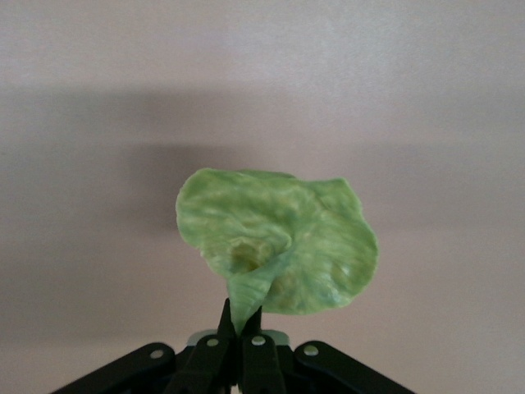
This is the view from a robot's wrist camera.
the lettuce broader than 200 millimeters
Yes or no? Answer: no
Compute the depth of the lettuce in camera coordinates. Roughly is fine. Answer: Looks like 144 millimeters.
